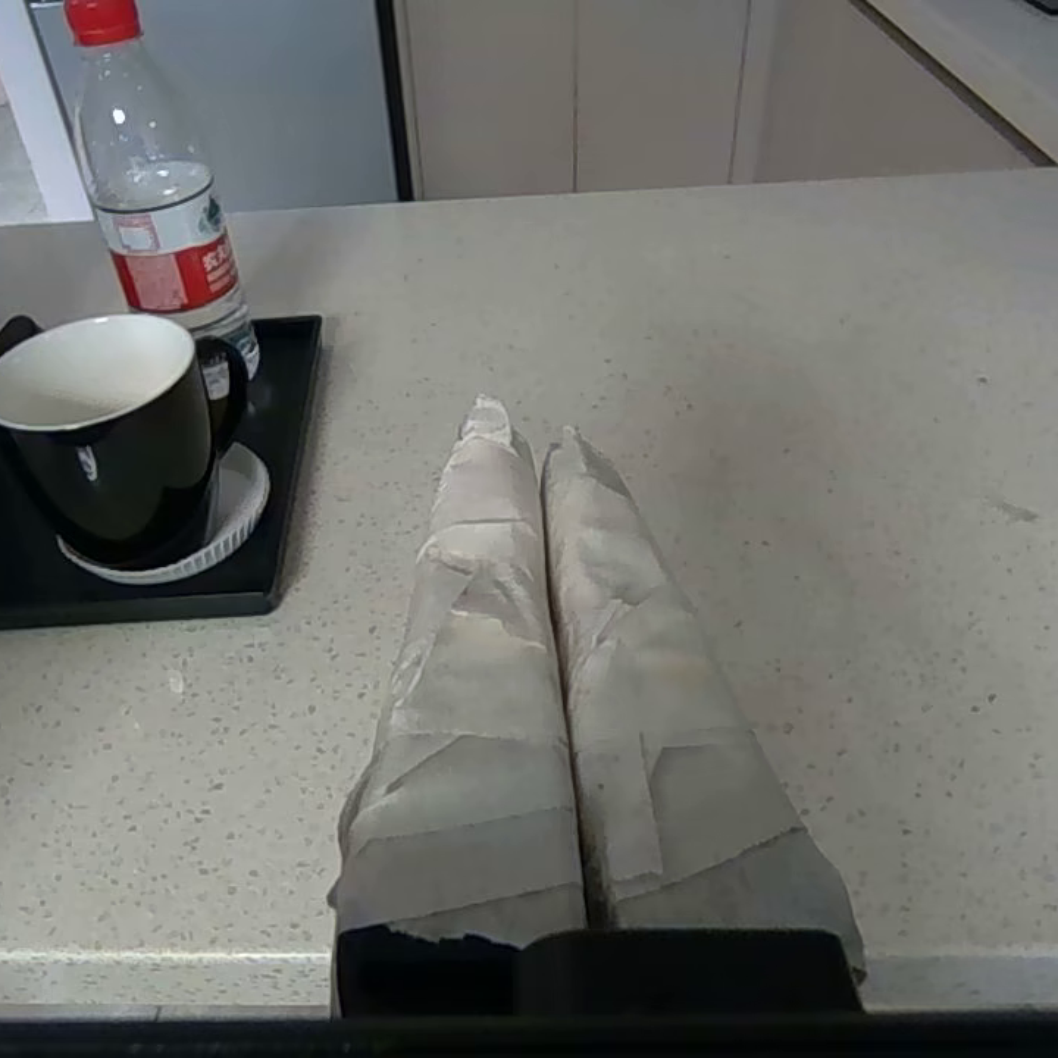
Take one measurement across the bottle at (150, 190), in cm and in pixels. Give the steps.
Actual size: about 6.3 cm
Edges: (93, 206), (211, 174)
Size in pixels = sqrt((211 - 93)^2 + (206 - 174)^2) = 122 px
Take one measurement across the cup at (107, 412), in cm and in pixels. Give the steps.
Actual size: about 10.8 cm
Edges: (70, 545), (135, 315)
Size in pixels = sqrt((135 - 70)^2 + (545 - 315)^2) = 239 px
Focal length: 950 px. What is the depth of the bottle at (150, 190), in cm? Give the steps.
Depth = focal length * actual size / size in pixels = 950 * 6.3 / 122 = 49.1 cm
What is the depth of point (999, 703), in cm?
37.3
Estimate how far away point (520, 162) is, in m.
1.735
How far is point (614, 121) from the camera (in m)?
1.690
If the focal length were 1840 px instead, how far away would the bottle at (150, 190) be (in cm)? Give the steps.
Depth = focal length * actual size / size in pixels = 1840 * 6.3 / 122 = 95.0 cm
